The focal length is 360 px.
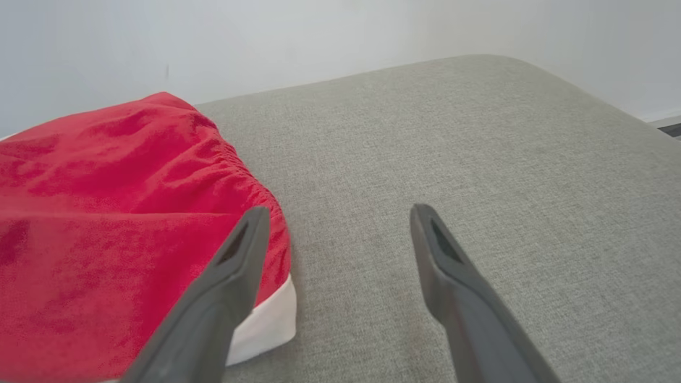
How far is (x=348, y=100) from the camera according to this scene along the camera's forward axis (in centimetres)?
33.0

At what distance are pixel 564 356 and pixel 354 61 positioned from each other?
1.580 ft

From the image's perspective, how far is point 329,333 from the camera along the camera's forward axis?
148 mm

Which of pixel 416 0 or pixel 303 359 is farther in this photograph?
pixel 416 0

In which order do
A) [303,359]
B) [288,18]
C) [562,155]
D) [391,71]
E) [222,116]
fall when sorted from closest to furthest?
[303,359] < [562,155] < [222,116] < [391,71] < [288,18]

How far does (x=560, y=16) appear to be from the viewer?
20.95 inches

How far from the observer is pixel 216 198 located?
19.2 centimetres

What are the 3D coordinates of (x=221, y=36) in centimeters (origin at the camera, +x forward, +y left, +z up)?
(49.0, 15.8, 20.7)

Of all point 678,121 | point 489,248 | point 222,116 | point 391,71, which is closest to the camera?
point 489,248

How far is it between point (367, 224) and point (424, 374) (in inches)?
3.26

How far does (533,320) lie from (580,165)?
127 millimetres

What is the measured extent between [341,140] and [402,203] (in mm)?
84

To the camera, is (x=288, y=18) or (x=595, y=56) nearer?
(x=288, y=18)

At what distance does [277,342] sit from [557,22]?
2.038ft

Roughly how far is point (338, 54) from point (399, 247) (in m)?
0.414

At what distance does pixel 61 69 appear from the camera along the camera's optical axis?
0.479 metres

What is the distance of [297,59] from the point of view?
0.520 meters

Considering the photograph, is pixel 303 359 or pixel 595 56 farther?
pixel 595 56

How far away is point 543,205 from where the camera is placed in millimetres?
194

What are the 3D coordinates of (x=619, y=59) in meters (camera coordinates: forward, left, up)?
(0.584, -0.474, 0.225)

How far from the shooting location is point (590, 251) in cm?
16.6

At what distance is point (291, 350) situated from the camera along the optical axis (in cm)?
14.4

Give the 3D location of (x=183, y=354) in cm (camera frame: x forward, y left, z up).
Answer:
(6.4, 2.8, -3.0)
